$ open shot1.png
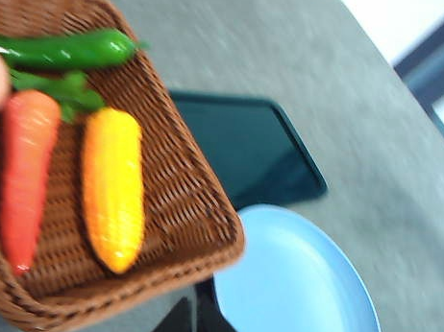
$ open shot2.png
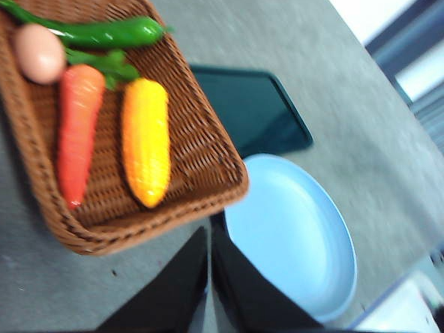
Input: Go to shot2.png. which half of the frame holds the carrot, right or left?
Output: left
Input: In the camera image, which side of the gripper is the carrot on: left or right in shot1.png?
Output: left
